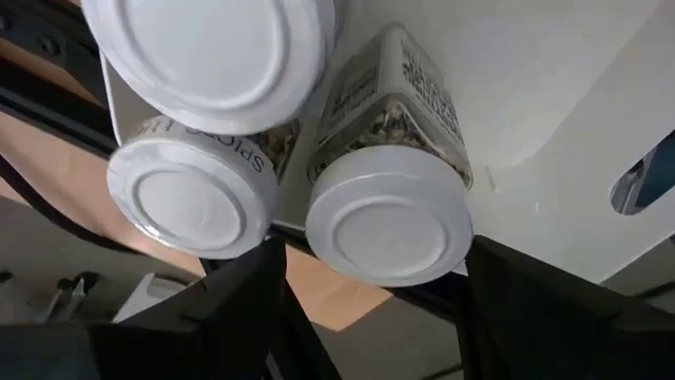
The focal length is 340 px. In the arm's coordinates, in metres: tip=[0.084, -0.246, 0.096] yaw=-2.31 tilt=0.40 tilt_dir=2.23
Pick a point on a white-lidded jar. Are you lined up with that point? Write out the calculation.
White-lidded jar: at (390, 211)
Spot straight below the gripper: (372, 253)
Gap right in the picture ≈ 0.003 m
Gap up in the picture ≈ 0.026 m
Picture right, in the arm's axes = (cos(yaw), sin(yaw)) = (cos(-2.31), sin(-2.31)) = (-0.674, -0.739)
Picture up, in the arm's axes = (-sin(yaw), cos(yaw)) = (0.739, -0.674)
Move = gap right × picture right + gap up × picture up = 0.003 × (-0.674, -0.739) + 0.026 × (0.739, -0.674) = (0.017, -0.020) m
Goal = tip + move = (0.084, -0.246) + (0.017, -0.020) = (0.101, -0.266) m
Distance to move = √(0.017² + (-0.020)²) = 0.026 m
Lined up (within 0.02 m)? 0.026 ≥ 0.02, so no
